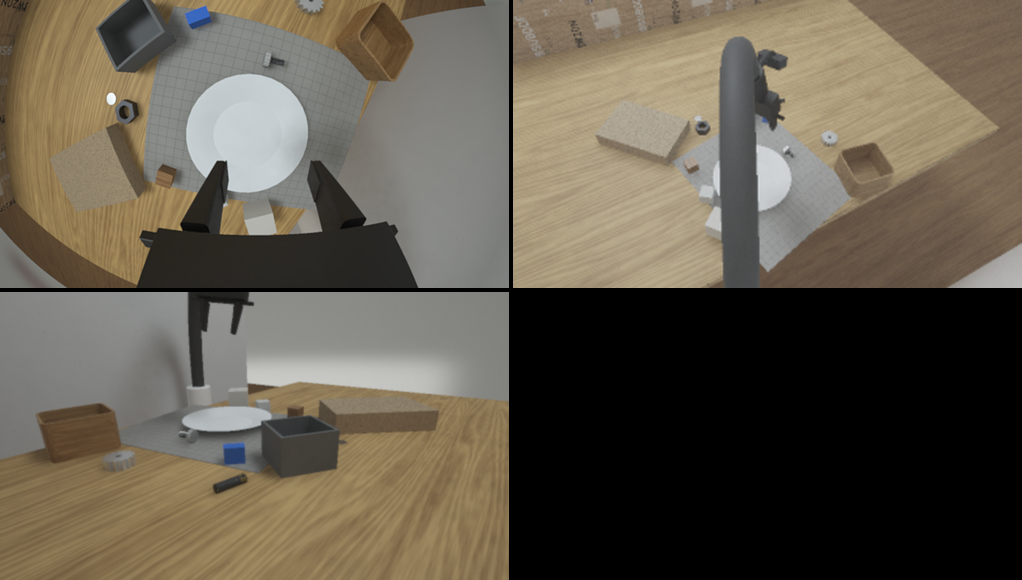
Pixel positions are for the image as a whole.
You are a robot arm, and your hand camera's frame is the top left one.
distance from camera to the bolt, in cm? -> 28.8
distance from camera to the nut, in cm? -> 29.0
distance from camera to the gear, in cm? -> 26.6
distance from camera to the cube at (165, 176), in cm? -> 31.3
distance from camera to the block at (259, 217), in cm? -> 33.3
